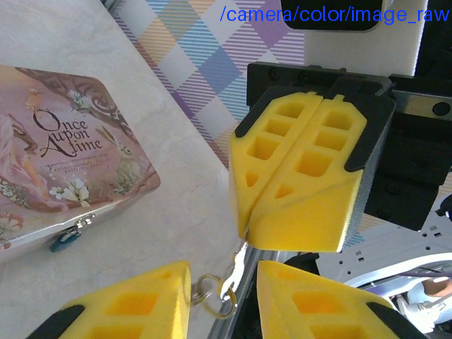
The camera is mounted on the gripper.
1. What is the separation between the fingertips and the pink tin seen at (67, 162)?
24.8 cm
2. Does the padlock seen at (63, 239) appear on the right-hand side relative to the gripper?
No
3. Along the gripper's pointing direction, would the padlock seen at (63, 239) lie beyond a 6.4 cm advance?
Yes
